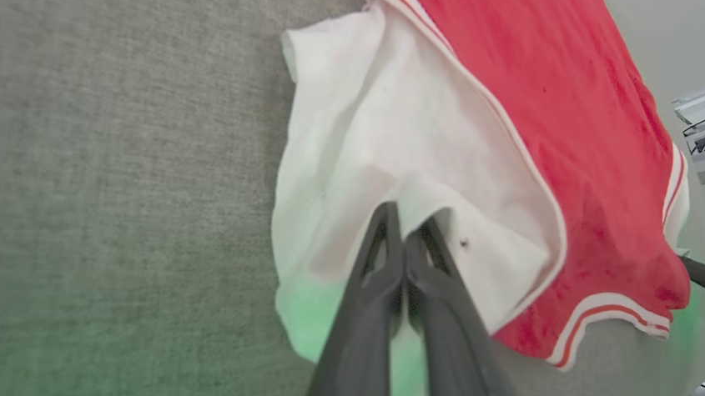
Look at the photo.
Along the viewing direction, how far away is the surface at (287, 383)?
12.2 centimetres
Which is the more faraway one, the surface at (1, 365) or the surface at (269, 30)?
the surface at (269, 30)
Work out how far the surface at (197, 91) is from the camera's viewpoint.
11.5 centimetres
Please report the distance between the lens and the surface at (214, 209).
11.4 centimetres
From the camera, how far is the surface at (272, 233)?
11.9 centimetres
